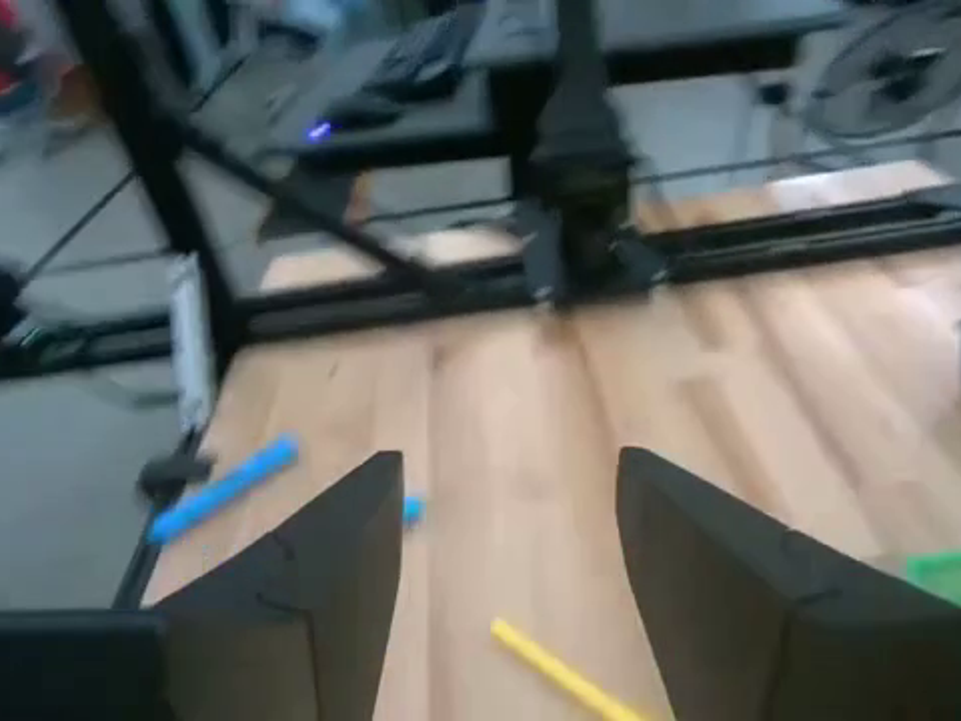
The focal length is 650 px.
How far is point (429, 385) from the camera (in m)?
0.57
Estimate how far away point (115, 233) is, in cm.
341.3
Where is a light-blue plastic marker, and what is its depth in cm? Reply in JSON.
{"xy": [279, 453], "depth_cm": 50.9}
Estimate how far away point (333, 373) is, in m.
0.60
